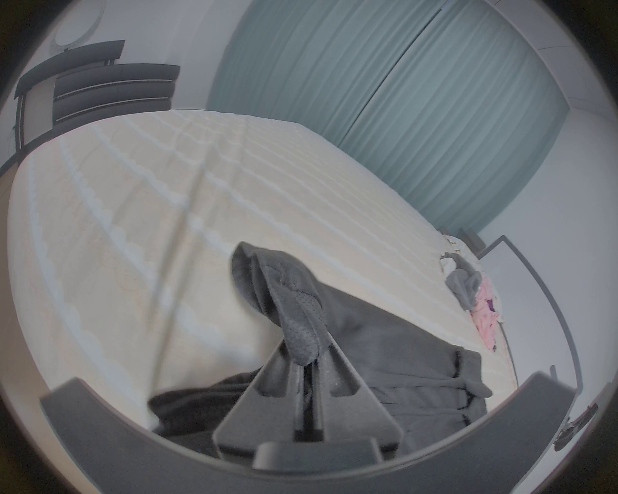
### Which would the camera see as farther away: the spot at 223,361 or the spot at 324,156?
spot at 324,156

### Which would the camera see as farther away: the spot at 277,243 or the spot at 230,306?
spot at 277,243

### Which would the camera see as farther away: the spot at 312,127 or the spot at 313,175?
spot at 312,127

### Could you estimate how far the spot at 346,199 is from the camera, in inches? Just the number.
16.2

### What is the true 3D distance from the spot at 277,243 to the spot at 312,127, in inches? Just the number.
60.9

